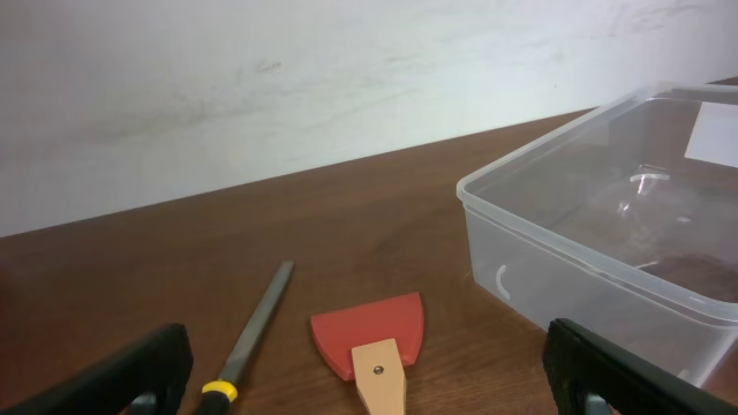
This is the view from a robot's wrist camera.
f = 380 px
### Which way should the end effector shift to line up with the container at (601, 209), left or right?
Right.

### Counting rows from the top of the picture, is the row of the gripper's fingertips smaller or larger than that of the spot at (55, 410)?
Smaller.

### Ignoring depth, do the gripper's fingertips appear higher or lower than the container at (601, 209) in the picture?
Lower.

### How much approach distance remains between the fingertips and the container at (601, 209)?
286 mm.

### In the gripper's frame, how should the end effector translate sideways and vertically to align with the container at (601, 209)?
Right 247 mm and down 104 mm.

